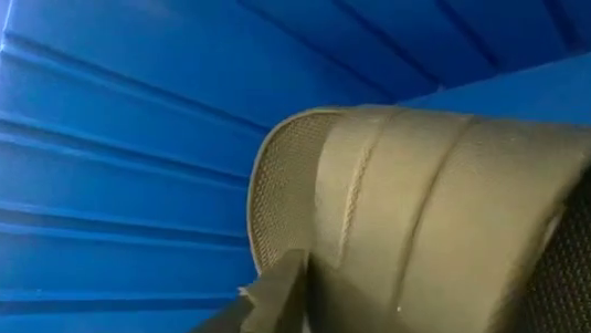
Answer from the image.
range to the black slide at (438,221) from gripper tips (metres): 0.046
